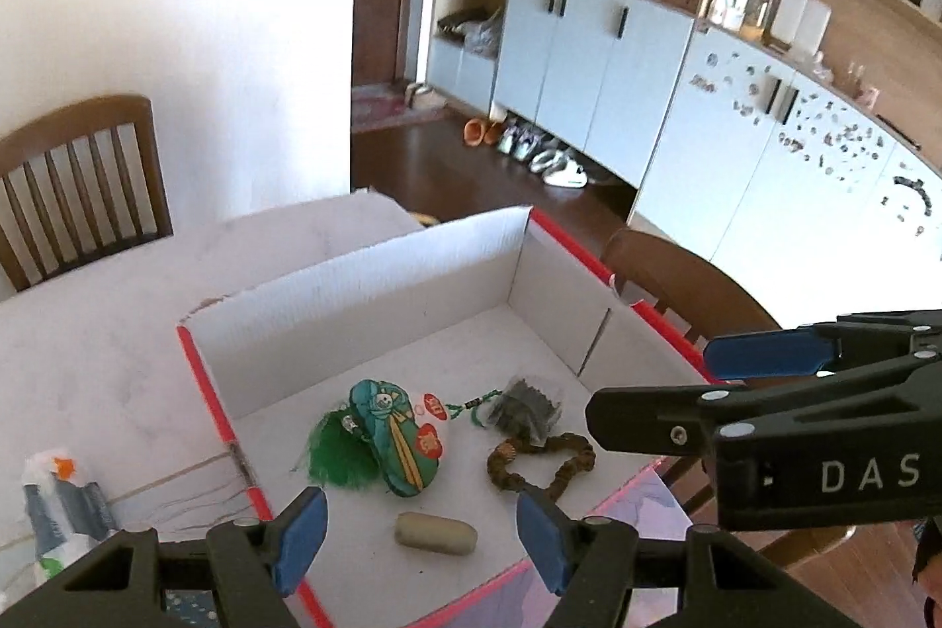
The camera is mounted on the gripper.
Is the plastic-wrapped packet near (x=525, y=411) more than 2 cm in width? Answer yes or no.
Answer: Yes.
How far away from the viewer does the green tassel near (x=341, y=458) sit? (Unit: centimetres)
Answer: Somewhere near 33.9 cm.
